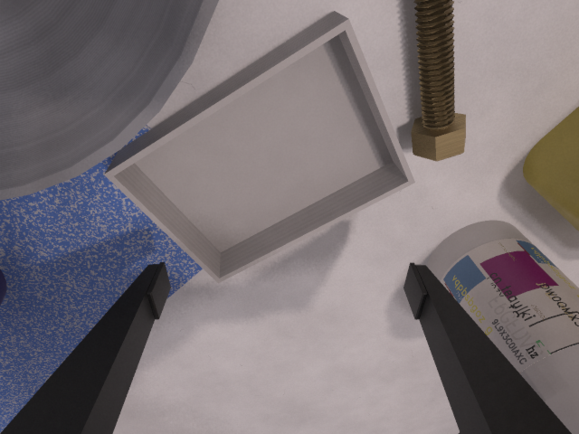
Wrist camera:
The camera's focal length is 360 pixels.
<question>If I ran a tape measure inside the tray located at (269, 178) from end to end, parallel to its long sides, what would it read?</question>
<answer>About 3.5 inches.</answer>
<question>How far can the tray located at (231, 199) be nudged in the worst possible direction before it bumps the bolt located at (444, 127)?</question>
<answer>About 0.2 inches.</answer>
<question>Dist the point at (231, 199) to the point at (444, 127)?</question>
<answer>About 3.5 inches.</answer>
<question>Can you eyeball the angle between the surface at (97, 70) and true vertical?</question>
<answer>About 48 deg.</answer>
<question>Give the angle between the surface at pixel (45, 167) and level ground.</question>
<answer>About 60 deg.</answer>
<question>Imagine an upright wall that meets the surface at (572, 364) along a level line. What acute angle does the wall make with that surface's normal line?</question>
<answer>About 90 deg.</answer>
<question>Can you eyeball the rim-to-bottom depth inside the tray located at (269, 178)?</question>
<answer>About 0.7 inches.</answer>
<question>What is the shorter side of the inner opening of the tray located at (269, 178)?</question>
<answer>About 2.4 inches.</answer>
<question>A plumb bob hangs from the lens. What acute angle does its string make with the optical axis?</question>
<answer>About 36 deg.</answer>
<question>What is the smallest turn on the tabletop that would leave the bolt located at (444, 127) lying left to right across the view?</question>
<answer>About 74 deg.</answer>
